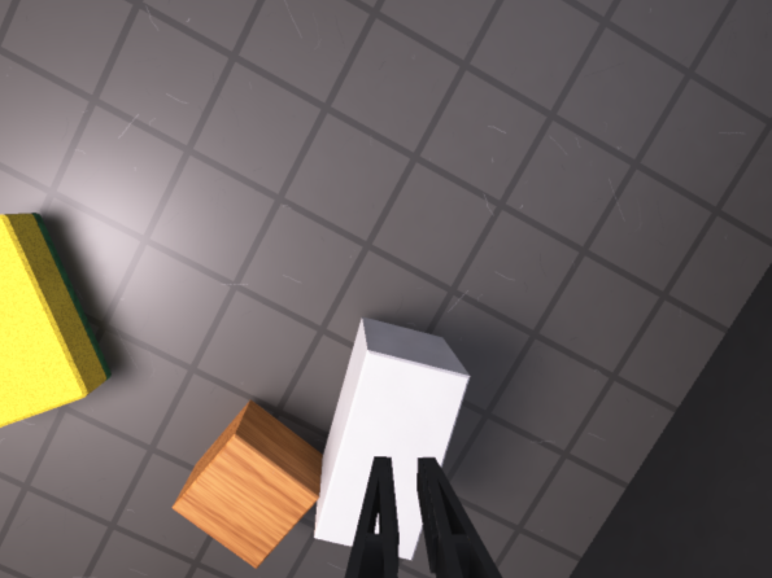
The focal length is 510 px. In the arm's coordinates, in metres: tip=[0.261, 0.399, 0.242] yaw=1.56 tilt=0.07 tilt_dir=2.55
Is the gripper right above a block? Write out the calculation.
Block: at (388, 421)
Where the gripper would land: (366, 306)
Gap right in the picture ≈ 0.007 m
Gap up in the picture ≈ -0.042 m
Picture right, in the arm's axes = (cos(yaw), sin(yaw)) = (cos(1.56), sin(1.56)) = (0.011, 1.000)
Picture up, in the arm's axes = (-sin(yaw), cos(yaw)) = (-1.000, 0.011)
Move = gap right × picture right + gap up × picture up = 0.007 × (0.011, 1.000) + (-0.042) × (-1.000, 0.011) = (0.042, 0.007) m
New position = tip + move = (0.261, 0.399) + (0.042, 0.007) = (0.303, 0.406) m
Length of the move = √(0.042² + 0.007²) = 0.043 m
Lined up (within 0.02 m)? 0.043 ≥ 0.02, so no
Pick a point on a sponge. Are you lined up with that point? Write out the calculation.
Sponge: at (12, 324)
Where the gripper would land: (366, 306)
Gap right in the picture ≈ -0.193 m
Gap up in the picture ≈ -0.004 m
Picture right, in the arm's axes = (cos(yaw), sin(yaw)) = (cos(1.56), sin(1.56)) = (0.011, 1.000)
Picture up, in the arm's axes = (-sin(yaw), cos(yaw)) = (-1.000, 0.011)
Move = gap right × picture right + gap up × picture up = -0.193 × (0.011, 1.000) + (-0.004) × (-1.000, 0.011) = (0.002, -0.193) m
New position = tip + move = (0.261, 0.399) + (0.002, -0.193) = (0.263, 0.206) m
Length of the move = √(0.002² + (-0.193)²) = 0.193 m
Lined up (within 0.02 m)? 0.193 ≥ 0.02, so no
